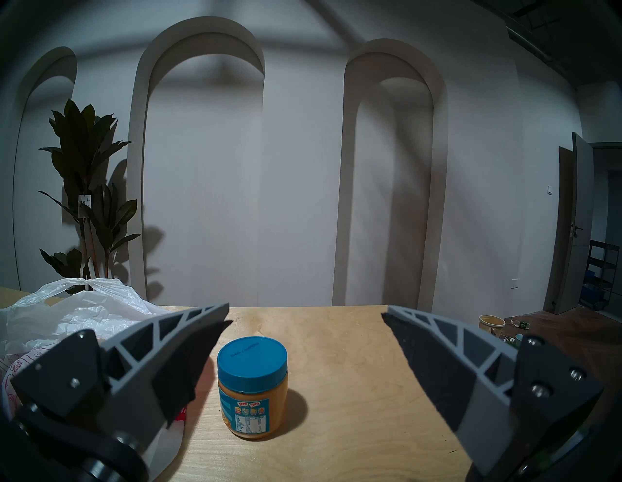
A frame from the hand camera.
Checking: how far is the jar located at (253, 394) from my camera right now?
0.21 m

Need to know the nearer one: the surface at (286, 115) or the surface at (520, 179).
the surface at (286, 115)

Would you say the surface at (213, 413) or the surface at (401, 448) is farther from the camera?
the surface at (213, 413)

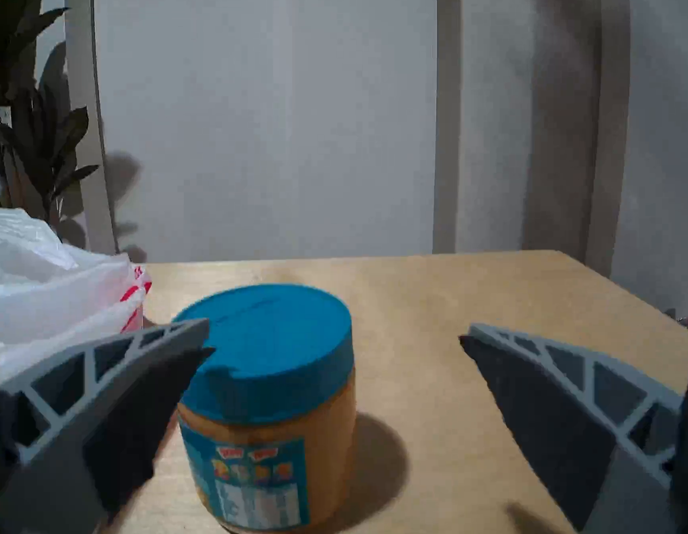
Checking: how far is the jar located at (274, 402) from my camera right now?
0.13 m

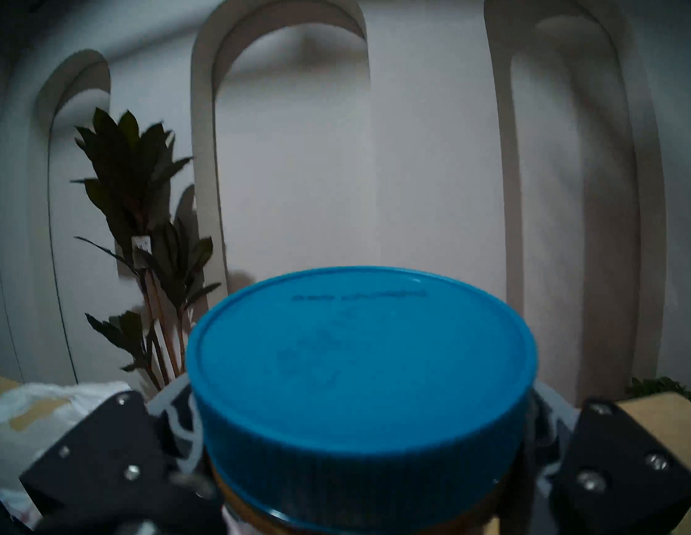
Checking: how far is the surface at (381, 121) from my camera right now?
1.18 m

